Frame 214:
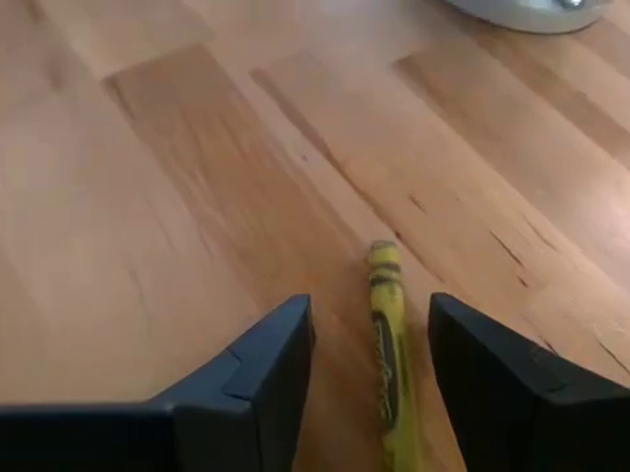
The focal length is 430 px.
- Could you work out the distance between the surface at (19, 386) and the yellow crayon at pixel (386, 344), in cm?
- From the surface at (19, 386) to the yellow crayon at pixel (386, 344) it is 7.5 cm.
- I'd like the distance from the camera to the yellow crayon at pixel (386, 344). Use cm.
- Looking through the camera, the yellow crayon at pixel (386, 344) is about 9.5 cm away.
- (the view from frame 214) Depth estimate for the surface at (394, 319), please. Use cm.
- From the lens, the surface at (394, 319) is about 9.7 cm away.
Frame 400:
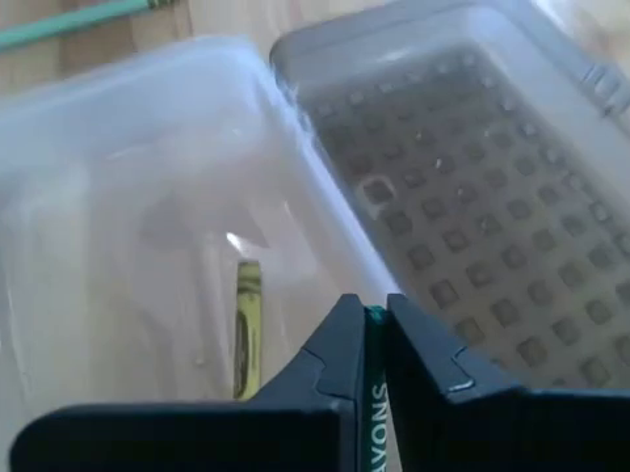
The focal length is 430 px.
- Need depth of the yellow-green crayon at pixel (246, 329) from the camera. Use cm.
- From the lens, the yellow-green crayon at pixel (246, 329) is about 15.6 cm away.
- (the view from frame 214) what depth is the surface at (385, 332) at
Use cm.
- The surface at (385, 332) has a depth from the camera of 9.6 cm.
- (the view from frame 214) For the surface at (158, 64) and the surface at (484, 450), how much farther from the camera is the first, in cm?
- Relative to the surface at (484, 450), the surface at (158, 64) is further back by 5.2 cm.
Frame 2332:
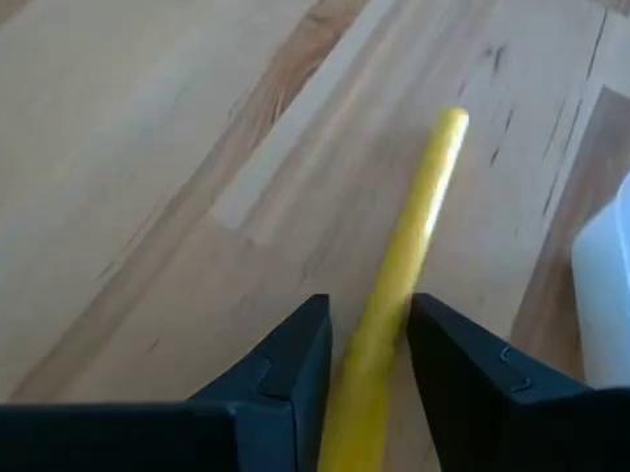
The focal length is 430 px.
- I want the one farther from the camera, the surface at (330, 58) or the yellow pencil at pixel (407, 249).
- Of the surface at (330, 58) and the yellow pencil at pixel (407, 249), the one with the larger depth is the surface at (330, 58).
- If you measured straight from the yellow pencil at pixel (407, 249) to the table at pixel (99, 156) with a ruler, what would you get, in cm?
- distance from the yellow pencil at pixel (407, 249) to the table at pixel (99, 156) is roughly 8.8 cm
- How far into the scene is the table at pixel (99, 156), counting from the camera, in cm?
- From the lens, the table at pixel (99, 156) is about 11.9 cm away.
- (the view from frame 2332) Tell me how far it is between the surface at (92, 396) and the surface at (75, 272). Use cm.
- The surface at (92, 396) and the surface at (75, 272) sit about 3.1 cm from each other.
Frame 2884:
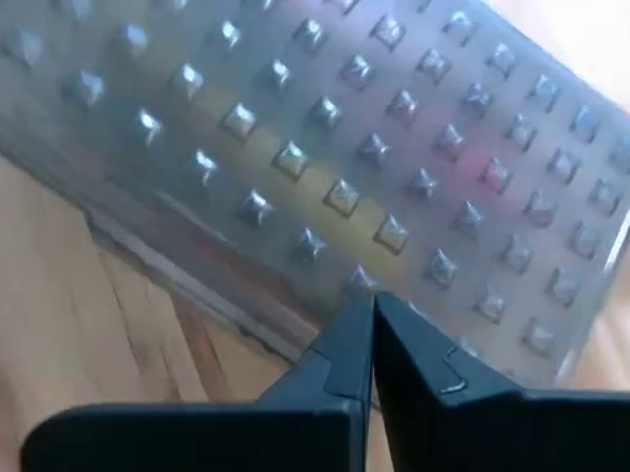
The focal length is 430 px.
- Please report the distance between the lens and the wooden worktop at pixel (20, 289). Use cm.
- The wooden worktop at pixel (20, 289) is at a depth of 12.9 cm.
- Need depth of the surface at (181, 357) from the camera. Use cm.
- Looking through the camera, the surface at (181, 357) is about 13.8 cm away.
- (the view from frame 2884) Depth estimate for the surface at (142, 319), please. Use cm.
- Judging by eye, the surface at (142, 319) is 13.6 cm from the camera.
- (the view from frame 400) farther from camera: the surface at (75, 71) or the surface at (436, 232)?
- Seen from the camera, of the surface at (75, 71) and the surface at (436, 232) the further one is the surface at (75, 71).
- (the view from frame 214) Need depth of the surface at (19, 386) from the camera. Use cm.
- The surface at (19, 386) appears at a camera distance of 8.5 cm.
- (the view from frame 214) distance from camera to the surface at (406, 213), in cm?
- The surface at (406, 213) is at a depth of 11.5 cm.
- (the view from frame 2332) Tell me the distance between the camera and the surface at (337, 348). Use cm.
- Looking through the camera, the surface at (337, 348) is about 10.5 cm away.
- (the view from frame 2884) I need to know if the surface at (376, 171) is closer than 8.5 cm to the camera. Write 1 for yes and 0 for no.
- 0
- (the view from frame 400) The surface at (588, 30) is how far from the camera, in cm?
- Relative to the camera, the surface at (588, 30) sits at a depth of 24.1 cm.
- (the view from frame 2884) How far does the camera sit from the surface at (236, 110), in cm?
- Seen from the camera, the surface at (236, 110) lies at a depth of 10.5 cm.
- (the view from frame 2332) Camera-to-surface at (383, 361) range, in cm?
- The range from the camera to the surface at (383, 361) is 10.0 cm.
